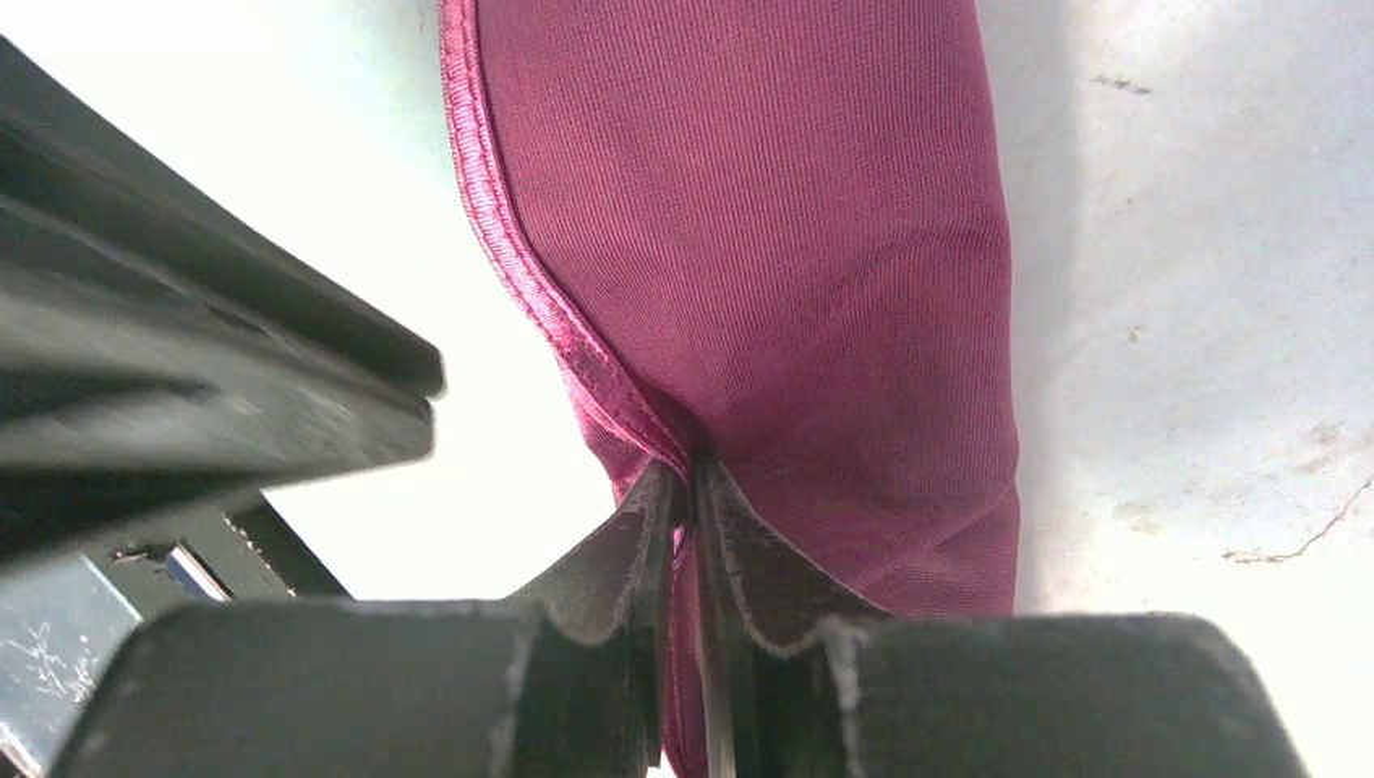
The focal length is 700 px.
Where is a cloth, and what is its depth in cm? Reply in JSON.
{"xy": [728, 153], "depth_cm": 10.4}
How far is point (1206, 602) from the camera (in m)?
0.12
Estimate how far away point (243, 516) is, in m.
0.25
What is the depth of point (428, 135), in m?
0.15
